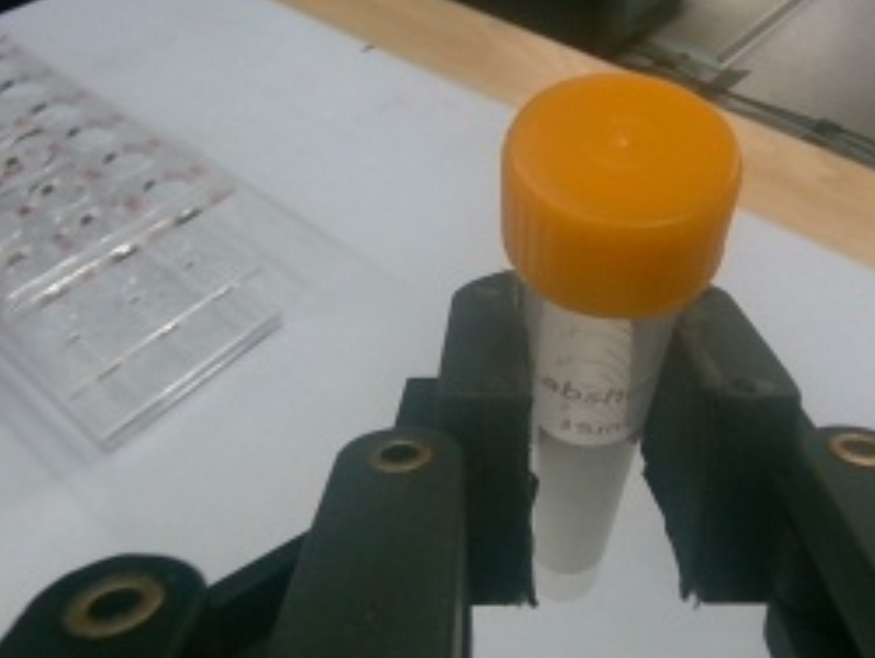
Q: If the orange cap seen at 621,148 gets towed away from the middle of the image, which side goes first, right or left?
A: right
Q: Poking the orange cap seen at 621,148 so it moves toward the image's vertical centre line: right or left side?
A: right
